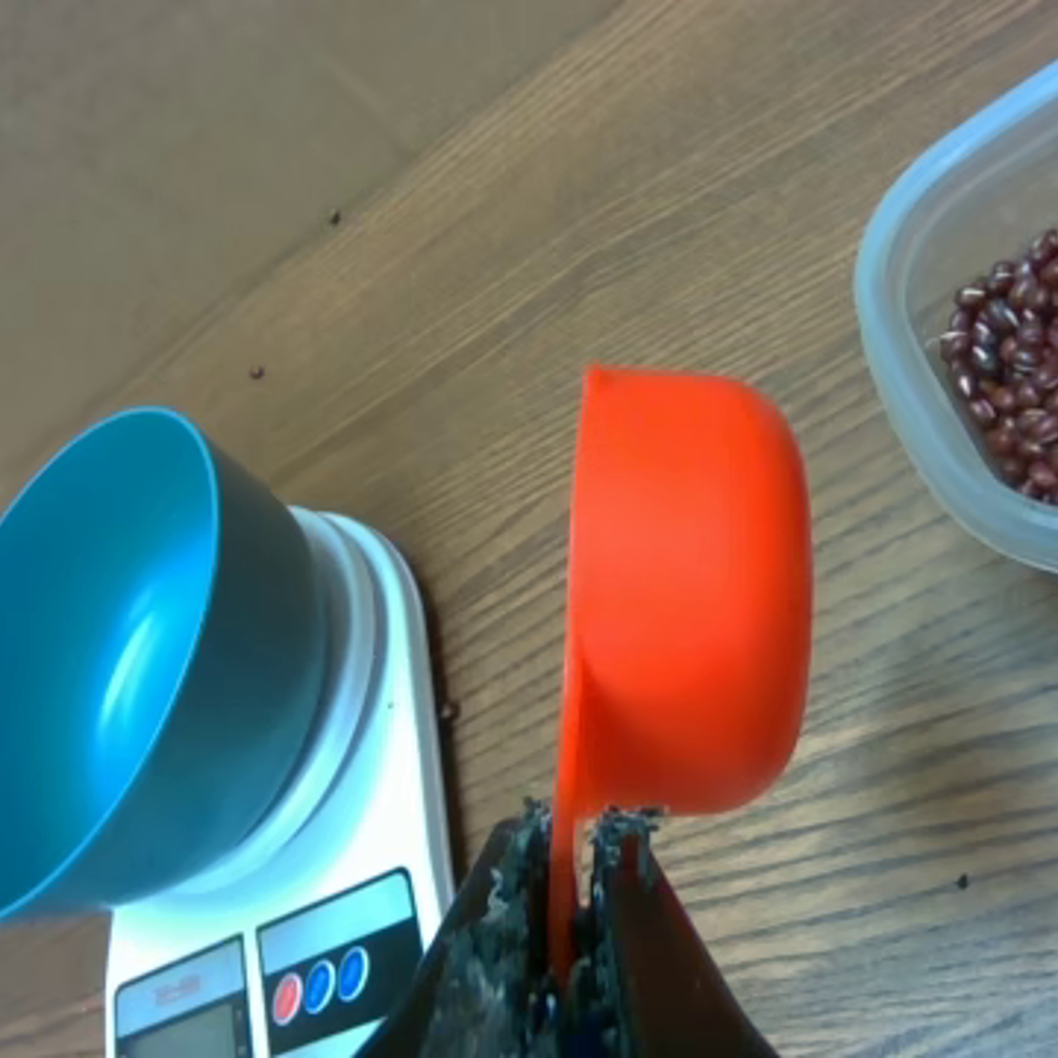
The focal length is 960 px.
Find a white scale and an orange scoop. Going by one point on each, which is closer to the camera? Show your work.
White scale: pixel (263, 956), depth ≈ 30.4 cm
Orange scoop: pixel (689, 562), depth ≈ 9.4 cm
Compare the depths: 9.4 < 30.4
Answer: orange scoop
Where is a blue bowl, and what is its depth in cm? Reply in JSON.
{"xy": [113, 703], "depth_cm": 37.0}
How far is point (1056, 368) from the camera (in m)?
0.211
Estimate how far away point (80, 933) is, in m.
0.395
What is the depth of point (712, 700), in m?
0.095
